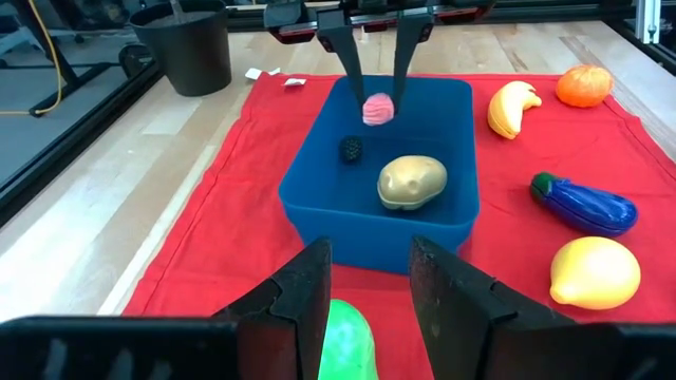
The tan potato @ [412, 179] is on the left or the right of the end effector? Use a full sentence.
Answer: Compared with the jaws, the tan potato @ [412, 179] is off to the right.
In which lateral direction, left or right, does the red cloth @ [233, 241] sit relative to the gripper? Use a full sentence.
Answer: Relative to the end effector, the red cloth @ [233, 241] falls on the left.
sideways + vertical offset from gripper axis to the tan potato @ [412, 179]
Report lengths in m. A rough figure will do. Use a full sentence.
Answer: The sideways and vertical offset from the gripper's axis to the tan potato @ [412, 179] is 0.05 m right and 0.03 m down.
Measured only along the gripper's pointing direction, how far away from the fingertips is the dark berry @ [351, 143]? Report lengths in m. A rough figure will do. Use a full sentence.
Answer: The axial distance from the jaws to the dark berry @ [351, 143] is 0.24 m.
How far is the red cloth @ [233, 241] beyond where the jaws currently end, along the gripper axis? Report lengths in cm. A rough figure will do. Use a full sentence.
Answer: Only counting the approach direction, the red cloth @ [233, 241] is forward of the fingertip plane by 15 cm.
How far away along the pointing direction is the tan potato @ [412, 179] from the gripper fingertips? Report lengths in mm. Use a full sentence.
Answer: The along-axis distance from the fingertips to the tan potato @ [412, 179] works out to 161 mm.
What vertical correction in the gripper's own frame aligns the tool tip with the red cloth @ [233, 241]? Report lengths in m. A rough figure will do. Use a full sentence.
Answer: The gripper's vertical error to the red cloth @ [233, 241], expressed in its own frame, is 0.08 m down.
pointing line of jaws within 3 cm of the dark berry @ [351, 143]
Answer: yes
